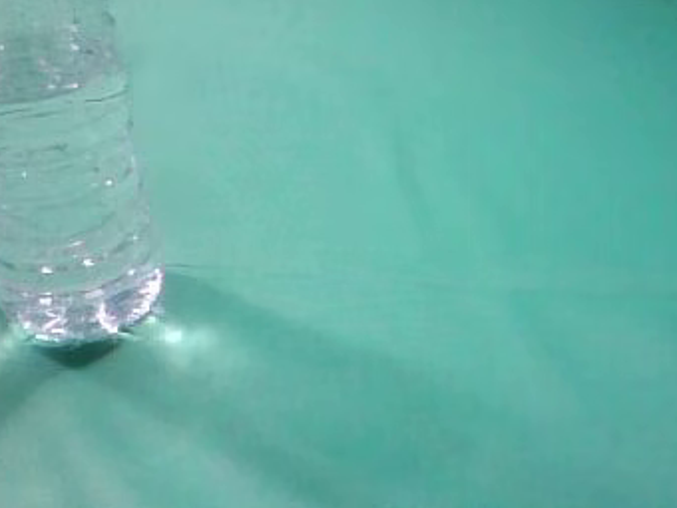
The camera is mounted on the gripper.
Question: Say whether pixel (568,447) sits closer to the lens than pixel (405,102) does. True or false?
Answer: true

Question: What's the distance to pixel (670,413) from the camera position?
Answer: roughly 31.8cm

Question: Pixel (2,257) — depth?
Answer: roughly 34.0cm

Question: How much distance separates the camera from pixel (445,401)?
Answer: roughly 33.1cm

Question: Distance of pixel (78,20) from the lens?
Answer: roughly 30.6cm

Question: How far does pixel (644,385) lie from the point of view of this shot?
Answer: roughly 33.0cm

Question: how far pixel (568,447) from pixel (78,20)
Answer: roughly 19.9cm

